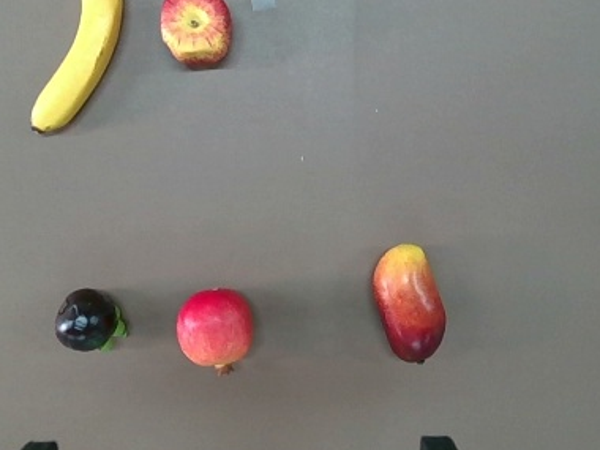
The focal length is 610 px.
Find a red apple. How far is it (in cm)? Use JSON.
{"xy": [195, 21], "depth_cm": 56.7}
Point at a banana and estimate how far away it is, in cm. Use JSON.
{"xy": [68, 89], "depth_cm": 59.1}
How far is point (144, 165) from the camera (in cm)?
63.3
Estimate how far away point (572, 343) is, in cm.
66.2
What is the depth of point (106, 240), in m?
0.65
